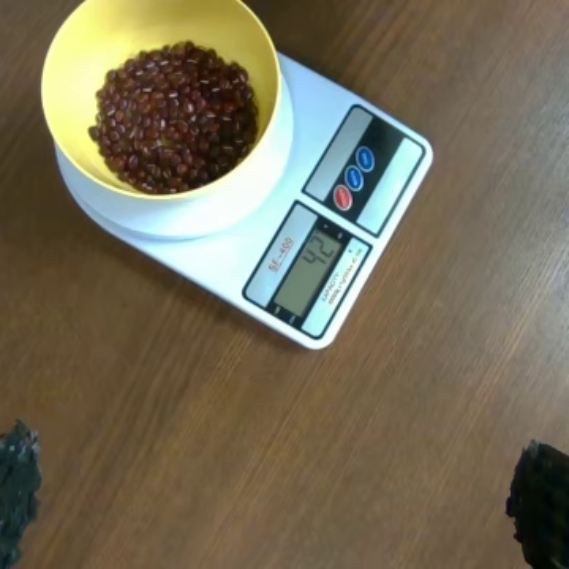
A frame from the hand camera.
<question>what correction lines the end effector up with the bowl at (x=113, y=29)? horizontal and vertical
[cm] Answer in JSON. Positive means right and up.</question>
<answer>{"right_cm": -9.4, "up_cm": 7.5}</answer>
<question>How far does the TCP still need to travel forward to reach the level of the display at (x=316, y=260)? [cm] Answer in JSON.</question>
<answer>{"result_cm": 21.7}</answer>
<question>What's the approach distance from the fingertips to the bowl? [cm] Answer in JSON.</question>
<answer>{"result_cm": 24.3}</answer>
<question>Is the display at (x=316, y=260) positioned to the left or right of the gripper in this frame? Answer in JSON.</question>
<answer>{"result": "right"}</answer>
